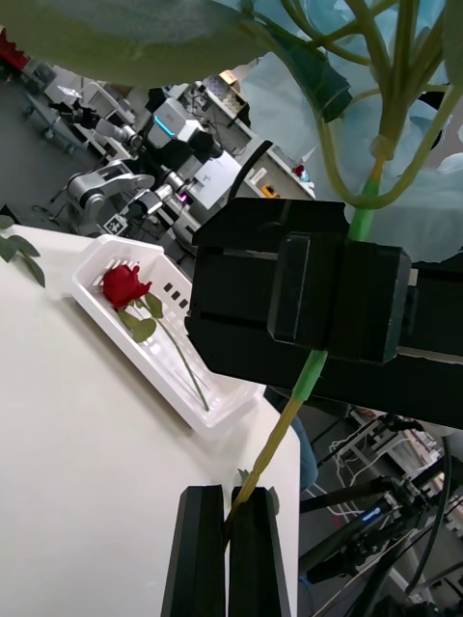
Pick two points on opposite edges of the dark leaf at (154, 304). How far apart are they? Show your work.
Real size ≈ 5.1 cm
Opposite edges: (150, 293), (160, 318)
Size in the image = √((160 − 150)² + (318 − 293)²) = 27 px
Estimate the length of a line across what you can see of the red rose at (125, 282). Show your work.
Real size ≈ 6.7 cm
Opposite edges: (106, 296), (137, 275)
Size in the image = √((137 − 106)² + (296 − 275)²) = 37 px
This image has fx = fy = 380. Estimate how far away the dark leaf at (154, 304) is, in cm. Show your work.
Distance from the camera = focal length × real size ÷ size in the image = 380 × 5.1 ÷ 27 = 71.8 cm
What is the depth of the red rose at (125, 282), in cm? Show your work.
Distance from the camera = focal length × real size ÷ size in the image = 380 × 6.7 ÷ 37 = 68.8 cm
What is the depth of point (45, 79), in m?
5.762
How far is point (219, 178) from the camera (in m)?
2.885
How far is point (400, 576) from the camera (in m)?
2.365
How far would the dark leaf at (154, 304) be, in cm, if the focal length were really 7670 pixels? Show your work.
Distance from the camera = focal length × real size ÷ size in the image = 7670 × 5.1 ÷ 27 = 1448.8 cm
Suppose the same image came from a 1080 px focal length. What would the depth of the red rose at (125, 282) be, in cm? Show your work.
Distance from the camera = focal length × real size ÷ size in the image = 1080 × 6.7 ÷ 37 = 195.6 cm
